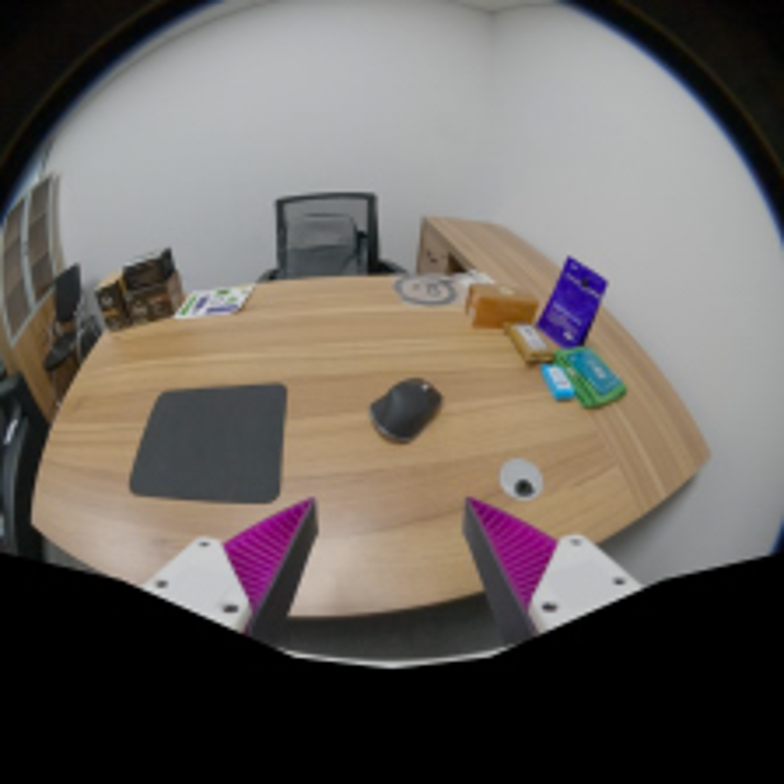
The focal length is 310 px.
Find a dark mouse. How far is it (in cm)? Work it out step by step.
Position in the image: (400, 414)
Opposite edges: (389, 392), (421, 424)
Size in pixels = sqrt((421 - 389)^2 + (424 - 392)^2) = 45 px
True size ≈ 6.2 cm
Distance from the camera = focal length * true size / size in pixels = 310 * 6.2 / 45 = 42.7 cm
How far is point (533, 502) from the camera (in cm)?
36.4
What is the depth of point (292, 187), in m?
1.413
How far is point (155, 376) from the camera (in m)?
0.466
